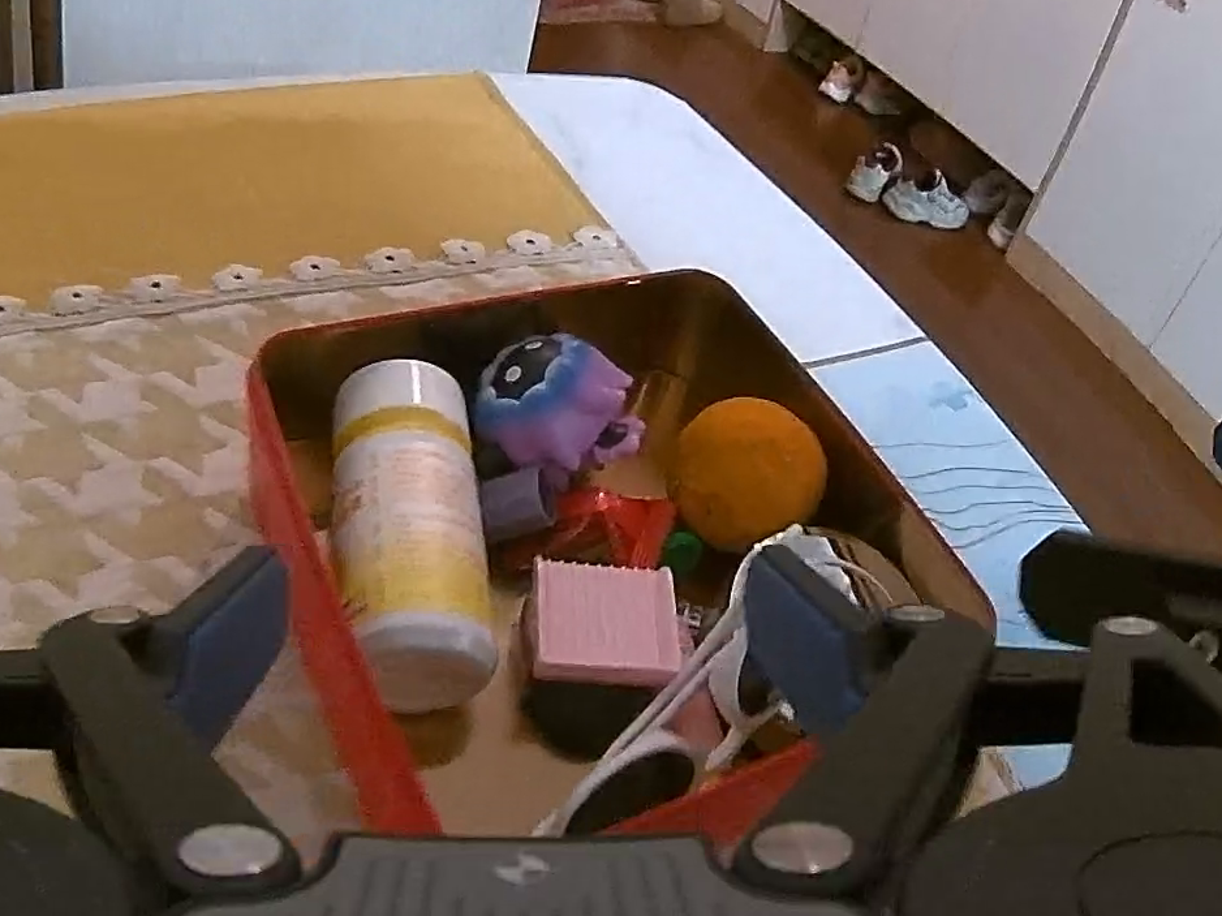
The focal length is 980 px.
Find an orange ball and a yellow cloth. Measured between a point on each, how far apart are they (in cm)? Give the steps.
Orange ball: at (753, 473), depth ≈ 30.5 cm
Yellow cloth: at (8, 206), depth ≈ 41.6 cm
Offset in the image plane ≈ 33.4 cm
Depth offset = 41.6 − 30.5 = 11.1 cm
Distance = √(offset in the image plane² + depth offset²) = √(33.4² + 11.1²) = 35.2 cm
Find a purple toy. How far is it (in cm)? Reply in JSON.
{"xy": [551, 398], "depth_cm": 31.5}
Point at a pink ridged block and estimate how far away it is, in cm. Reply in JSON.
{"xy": [607, 619], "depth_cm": 27.6}
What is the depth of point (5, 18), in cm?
91.7
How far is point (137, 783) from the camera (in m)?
0.067
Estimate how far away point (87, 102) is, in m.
0.494
